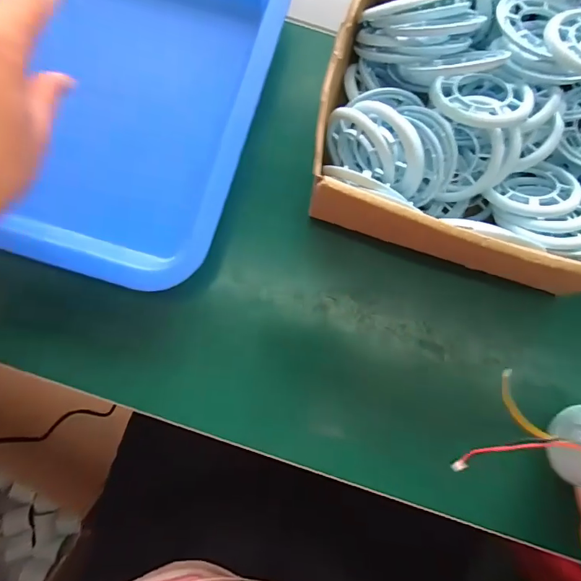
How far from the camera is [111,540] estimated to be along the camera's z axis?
45.4 centimetres

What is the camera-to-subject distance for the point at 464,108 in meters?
0.232

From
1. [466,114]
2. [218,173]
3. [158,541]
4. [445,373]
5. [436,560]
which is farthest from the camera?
[436,560]

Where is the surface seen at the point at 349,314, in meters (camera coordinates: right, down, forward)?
(0.041, 0.015, 0.288)

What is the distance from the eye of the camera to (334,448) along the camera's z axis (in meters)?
0.305

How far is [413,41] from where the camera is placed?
0.237 meters

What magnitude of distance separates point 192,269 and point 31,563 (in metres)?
0.975

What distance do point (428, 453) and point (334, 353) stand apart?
9.0 centimetres

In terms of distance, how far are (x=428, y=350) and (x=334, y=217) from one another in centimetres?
11.2

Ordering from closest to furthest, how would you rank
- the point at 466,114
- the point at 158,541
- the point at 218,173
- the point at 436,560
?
the point at 466,114 < the point at 218,173 < the point at 158,541 < the point at 436,560

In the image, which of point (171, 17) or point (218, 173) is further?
point (171, 17)

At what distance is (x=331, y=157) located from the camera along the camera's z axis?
0.267m

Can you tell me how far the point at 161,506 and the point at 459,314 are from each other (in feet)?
1.280

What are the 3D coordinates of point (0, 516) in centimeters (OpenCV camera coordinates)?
(-61.1, 47.2, 91.6)

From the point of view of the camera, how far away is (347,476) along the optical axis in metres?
0.301

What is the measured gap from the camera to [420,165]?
236 millimetres

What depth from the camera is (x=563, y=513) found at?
0.877ft

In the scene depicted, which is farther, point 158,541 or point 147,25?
point 158,541

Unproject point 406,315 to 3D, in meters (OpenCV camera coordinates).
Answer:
(0.079, 0.016, 0.286)

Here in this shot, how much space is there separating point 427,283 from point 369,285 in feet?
0.129

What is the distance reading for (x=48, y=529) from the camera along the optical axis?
2.974 ft

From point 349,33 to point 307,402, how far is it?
0.242m
